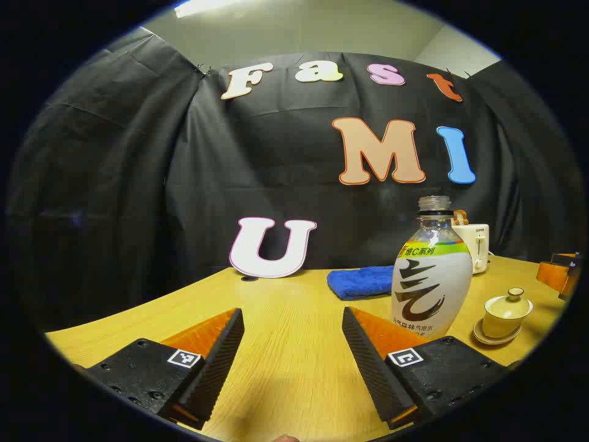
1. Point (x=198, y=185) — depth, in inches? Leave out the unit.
28.7
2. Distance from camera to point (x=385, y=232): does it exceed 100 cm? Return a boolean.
False
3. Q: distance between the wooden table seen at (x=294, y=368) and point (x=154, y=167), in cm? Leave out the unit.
88.1
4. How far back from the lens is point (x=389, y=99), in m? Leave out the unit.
0.720
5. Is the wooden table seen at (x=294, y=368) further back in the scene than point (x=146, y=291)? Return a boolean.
False
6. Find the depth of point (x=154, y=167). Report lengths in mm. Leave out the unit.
642
